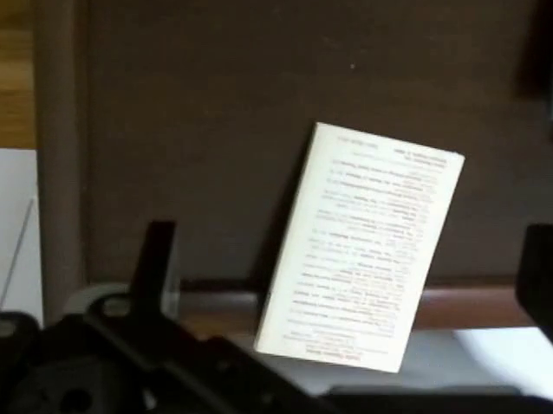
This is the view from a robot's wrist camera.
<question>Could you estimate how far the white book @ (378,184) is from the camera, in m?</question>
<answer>0.489</answer>
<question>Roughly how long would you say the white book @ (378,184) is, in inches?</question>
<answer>7.3</answer>
